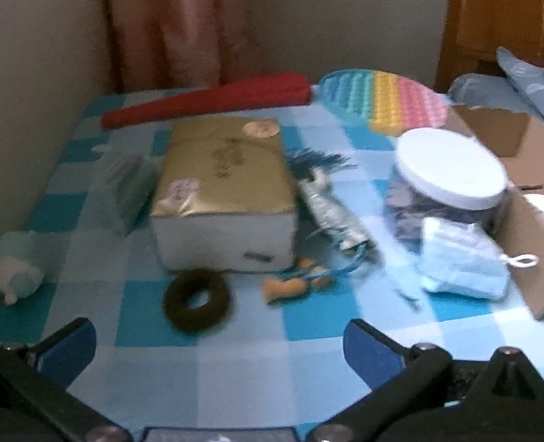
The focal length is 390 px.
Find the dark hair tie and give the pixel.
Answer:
(197,302)

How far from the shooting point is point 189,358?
0.729 feet

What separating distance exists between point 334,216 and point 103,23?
0.514m

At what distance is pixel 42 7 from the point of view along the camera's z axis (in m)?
0.315

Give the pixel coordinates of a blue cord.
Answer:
[356,263]

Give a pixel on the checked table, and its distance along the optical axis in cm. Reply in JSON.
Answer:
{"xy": [328, 380], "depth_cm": 21.6}

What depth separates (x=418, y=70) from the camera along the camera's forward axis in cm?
120.2

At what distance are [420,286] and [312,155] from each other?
0.602ft

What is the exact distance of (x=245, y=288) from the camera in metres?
0.267

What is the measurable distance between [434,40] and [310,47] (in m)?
0.429

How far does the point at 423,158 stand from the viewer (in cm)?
27.9

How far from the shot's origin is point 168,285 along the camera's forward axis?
26.4 cm

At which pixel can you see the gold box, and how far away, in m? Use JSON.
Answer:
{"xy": [224, 193], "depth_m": 0.249}

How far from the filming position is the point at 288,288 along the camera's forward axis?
0.254m

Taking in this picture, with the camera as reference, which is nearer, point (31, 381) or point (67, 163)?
point (31, 381)

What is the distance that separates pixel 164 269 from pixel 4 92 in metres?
0.209

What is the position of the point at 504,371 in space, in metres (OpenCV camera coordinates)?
(0.057, 0.035, 0.076)

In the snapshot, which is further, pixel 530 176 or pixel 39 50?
pixel 530 176

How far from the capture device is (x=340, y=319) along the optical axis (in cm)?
25.0

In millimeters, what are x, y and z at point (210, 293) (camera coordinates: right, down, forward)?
(-40, 48, 251)

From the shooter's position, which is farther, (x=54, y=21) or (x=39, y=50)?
(x=54, y=21)
